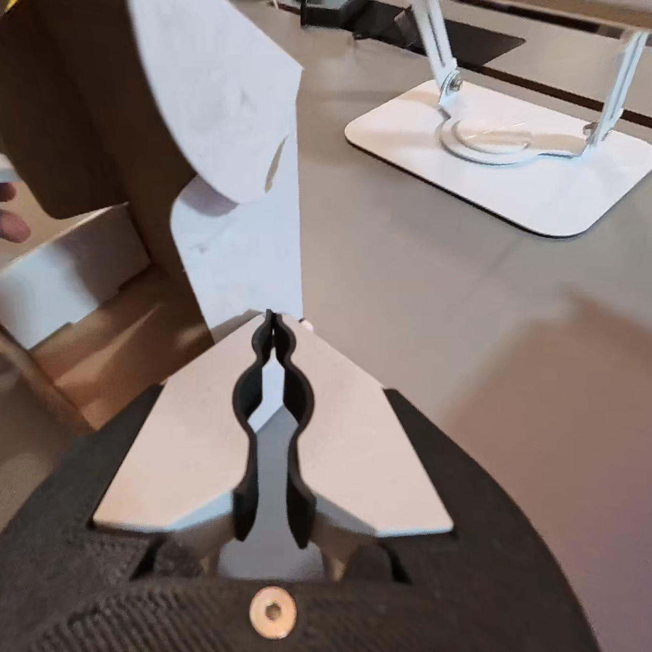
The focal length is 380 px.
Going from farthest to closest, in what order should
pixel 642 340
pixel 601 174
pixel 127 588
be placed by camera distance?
1. pixel 601 174
2. pixel 642 340
3. pixel 127 588

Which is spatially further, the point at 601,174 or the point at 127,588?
the point at 601,174

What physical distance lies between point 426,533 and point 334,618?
0.023m

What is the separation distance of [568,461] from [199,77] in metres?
0.224

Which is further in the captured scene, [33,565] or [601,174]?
[601,174]

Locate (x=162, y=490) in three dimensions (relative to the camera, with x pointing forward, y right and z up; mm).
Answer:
(64, -30, -30)

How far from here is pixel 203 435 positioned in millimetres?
77

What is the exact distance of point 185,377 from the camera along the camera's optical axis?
93 millimetres

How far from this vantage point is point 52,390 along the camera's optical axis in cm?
19.7

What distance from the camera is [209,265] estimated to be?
115 mm

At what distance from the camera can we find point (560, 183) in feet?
1.119

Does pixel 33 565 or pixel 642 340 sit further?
pixel 642 340

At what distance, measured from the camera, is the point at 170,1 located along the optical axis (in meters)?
0.071

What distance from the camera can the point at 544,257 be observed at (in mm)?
293

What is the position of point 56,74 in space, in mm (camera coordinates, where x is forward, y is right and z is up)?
(162, -121, 111)

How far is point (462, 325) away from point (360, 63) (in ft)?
1.296

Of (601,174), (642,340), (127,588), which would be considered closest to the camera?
(127,588)

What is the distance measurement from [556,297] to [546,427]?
0.316ft

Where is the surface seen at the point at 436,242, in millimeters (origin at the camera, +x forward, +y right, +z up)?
(299, 77, 58)

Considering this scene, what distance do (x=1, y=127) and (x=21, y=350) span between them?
12.1 cm

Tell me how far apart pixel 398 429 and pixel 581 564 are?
5.99 inches

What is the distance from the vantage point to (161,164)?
15.6 cm

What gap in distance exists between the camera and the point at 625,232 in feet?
1.024
